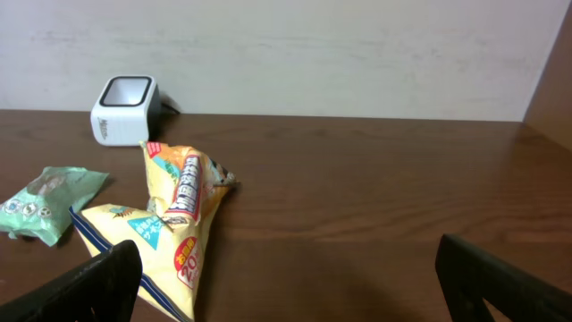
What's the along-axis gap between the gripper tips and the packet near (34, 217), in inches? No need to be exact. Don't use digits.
six inches
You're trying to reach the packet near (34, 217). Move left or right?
left
